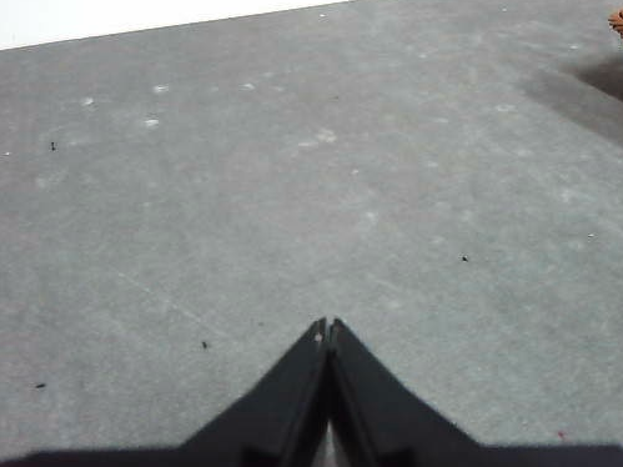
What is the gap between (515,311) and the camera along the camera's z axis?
278 mm

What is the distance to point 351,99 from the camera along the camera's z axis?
495 mm

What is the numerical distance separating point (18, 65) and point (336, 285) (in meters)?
0.49

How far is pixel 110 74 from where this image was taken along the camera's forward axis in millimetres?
573

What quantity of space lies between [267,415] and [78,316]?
0.773ft

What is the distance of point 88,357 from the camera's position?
271 mm

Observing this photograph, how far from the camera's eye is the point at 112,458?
57 millimetres

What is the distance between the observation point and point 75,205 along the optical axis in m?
0.38

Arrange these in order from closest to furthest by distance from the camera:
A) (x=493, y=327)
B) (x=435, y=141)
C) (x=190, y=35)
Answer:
1. (x=493, y=327)
2. (x=435, y=141)
3. (x=190, y=35)

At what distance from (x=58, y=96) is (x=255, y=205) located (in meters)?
0.28

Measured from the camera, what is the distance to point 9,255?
1.115 ft

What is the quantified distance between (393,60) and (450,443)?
529mm

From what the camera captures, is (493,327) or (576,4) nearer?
(493,327)

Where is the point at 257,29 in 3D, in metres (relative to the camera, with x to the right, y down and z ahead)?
(-0.063, -0.241, 0.668)

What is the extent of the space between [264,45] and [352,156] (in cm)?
27.1

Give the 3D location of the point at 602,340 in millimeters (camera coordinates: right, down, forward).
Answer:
(134, 49, 260)

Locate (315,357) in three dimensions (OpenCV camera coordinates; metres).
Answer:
(0.001, 0.024, 0.109)

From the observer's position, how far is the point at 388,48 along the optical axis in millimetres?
593

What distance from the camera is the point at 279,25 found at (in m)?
0.67

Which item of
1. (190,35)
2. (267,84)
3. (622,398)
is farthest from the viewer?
(190,35)

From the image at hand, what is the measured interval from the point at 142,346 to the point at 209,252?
7.3 centimetres

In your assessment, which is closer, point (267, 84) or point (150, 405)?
point (150, 405)

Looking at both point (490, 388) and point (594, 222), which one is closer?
point (490, 388)
